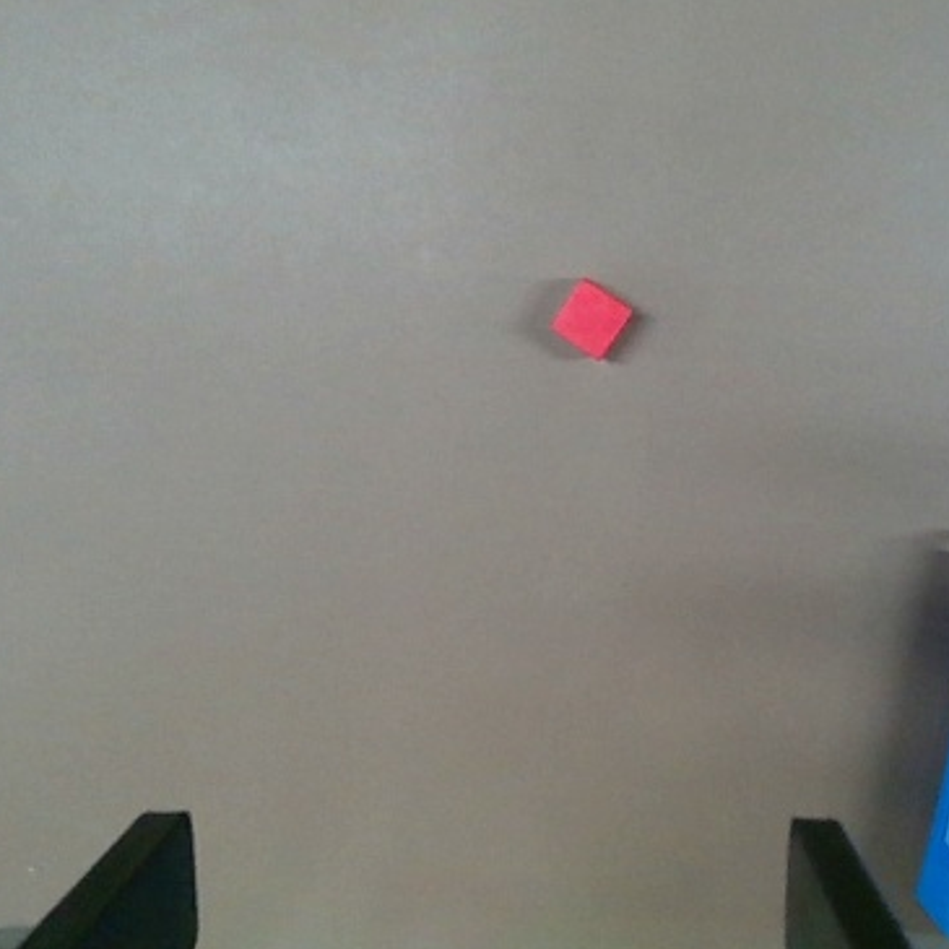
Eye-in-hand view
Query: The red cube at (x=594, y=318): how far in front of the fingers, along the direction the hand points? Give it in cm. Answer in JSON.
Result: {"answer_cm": 41.3}
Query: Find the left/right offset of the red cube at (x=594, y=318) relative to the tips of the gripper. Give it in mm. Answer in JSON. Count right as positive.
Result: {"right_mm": 30}
